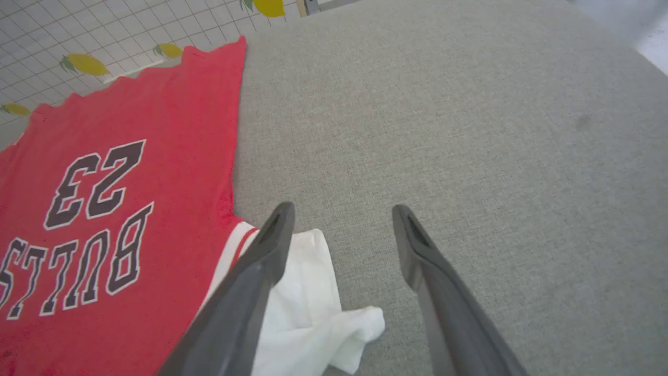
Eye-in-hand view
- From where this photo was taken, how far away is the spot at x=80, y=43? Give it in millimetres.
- ~720 mm.
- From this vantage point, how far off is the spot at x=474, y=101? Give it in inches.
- ~8.7 in.
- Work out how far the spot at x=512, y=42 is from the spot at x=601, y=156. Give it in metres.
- ~0.144 m.
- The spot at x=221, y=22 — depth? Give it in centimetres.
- ~76.6 cm.
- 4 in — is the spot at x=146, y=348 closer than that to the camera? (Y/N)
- N.
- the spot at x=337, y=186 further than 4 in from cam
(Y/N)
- Y.
